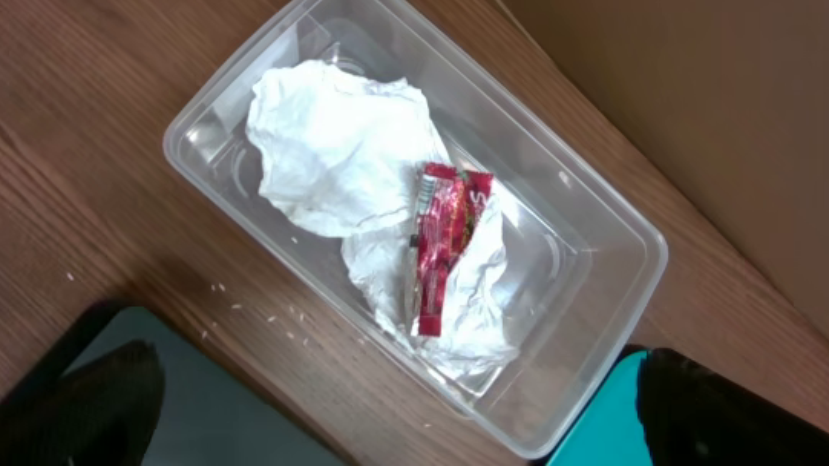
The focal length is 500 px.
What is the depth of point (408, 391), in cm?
40.5
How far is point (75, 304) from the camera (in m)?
0.361
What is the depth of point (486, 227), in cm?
41.0
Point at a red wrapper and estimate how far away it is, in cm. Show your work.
Pixel: (454, 190)
Edge pixels: (427, 334), (458, 170)
Apparent size = √((458 - 427)² + (334 - 170)²) = 167 px
Real size ≈ 13.1 cm
Depth = focal length × real size / apparent size = 500 × 13.1 / 167 = 39.2 cm
